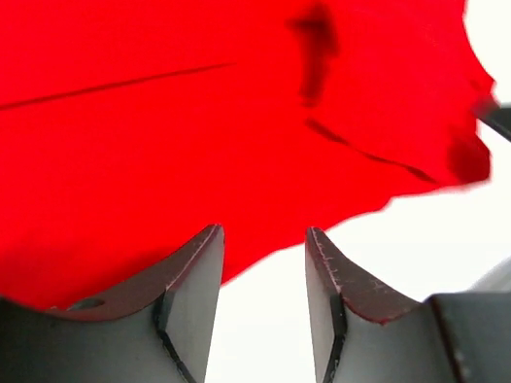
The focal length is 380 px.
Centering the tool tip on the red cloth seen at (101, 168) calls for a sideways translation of 7.3 centimeters to the left.
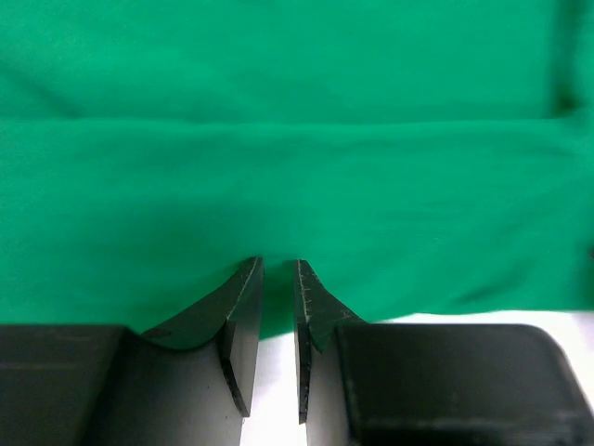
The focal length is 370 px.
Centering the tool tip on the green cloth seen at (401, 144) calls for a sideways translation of 5.1 centimeters to the right.
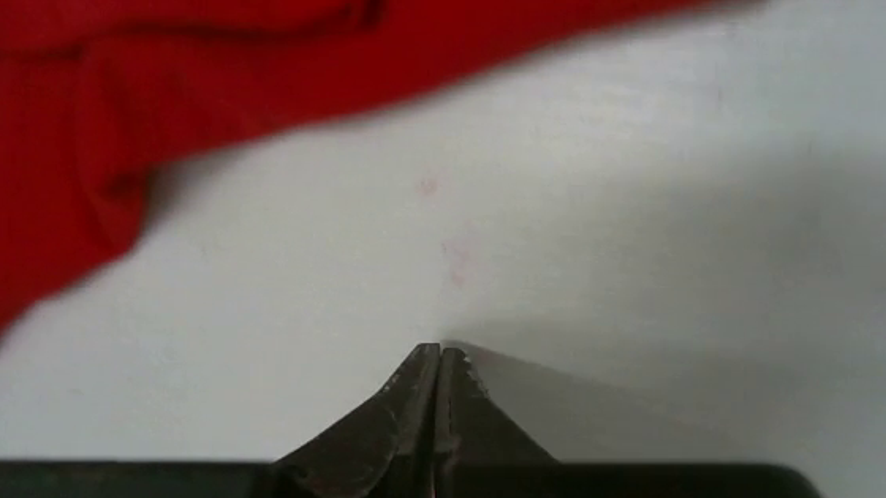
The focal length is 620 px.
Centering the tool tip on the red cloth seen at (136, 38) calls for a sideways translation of 7.9 centimeters to the left.
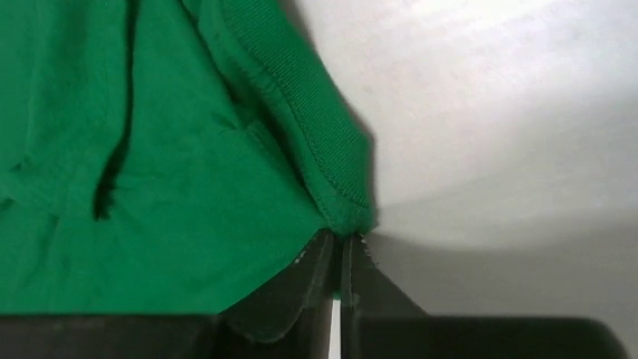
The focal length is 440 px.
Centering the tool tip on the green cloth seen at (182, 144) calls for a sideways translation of 6.4 centimeters to the left.
